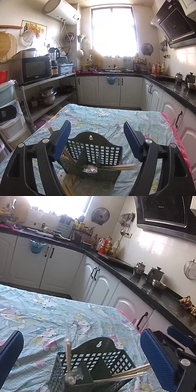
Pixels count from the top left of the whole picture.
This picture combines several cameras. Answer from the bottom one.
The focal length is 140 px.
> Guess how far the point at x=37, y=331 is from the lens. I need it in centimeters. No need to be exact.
approx. 43 cm
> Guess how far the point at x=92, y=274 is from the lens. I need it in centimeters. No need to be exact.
approx. 143 cm
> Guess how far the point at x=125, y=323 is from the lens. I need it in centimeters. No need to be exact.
approx. 73 cm
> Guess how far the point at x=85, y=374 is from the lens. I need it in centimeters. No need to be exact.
approx. 25 cm
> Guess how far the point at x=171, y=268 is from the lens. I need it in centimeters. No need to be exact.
approx. 126 cm
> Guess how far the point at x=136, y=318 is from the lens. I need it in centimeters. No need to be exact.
approx. 86 cm
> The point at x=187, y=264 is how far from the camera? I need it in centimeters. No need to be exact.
approx. 109 cm
